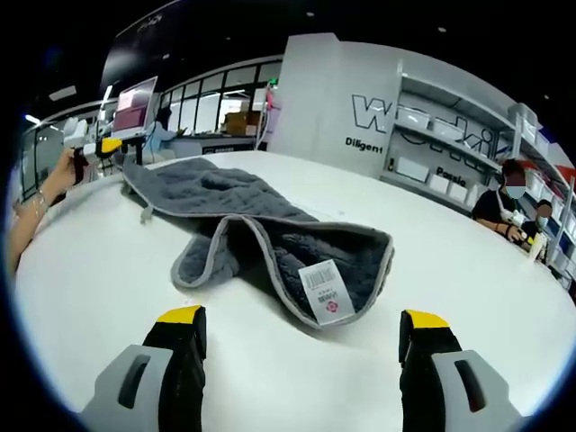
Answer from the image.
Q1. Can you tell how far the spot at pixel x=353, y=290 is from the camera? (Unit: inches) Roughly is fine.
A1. approximately 5 inches

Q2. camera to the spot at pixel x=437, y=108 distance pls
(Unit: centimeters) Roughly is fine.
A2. approximately 160 centimeters

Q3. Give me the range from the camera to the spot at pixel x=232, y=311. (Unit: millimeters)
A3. approximately 136 millimeters

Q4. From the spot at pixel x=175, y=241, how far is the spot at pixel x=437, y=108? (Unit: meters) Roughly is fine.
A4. approximately 2.84 meters

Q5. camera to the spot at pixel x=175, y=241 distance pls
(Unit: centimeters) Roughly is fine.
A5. approximately 20 centimeters

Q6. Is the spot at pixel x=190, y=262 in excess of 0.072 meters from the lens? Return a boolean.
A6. true

